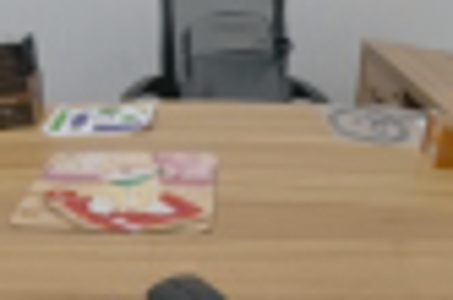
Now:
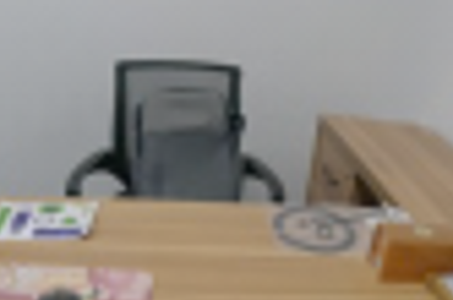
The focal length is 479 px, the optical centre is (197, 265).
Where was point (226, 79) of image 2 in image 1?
[270, 5]
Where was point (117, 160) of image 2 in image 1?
[166, 84]
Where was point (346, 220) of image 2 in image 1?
[398, 120]
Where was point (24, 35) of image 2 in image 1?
out of view
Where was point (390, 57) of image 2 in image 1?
out of view
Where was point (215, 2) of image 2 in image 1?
out of view
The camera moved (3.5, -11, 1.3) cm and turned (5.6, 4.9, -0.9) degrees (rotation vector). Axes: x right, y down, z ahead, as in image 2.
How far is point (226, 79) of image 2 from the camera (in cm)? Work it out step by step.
Match in image 1: (270, 5)
Lens distortion: too large to triangulate
Depth ≈ 153.0 cm
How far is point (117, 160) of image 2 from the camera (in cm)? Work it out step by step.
Match in image 1: (166, 84)
Lens distortion: too large to triangulate
Depth ≈ 156.1 cm
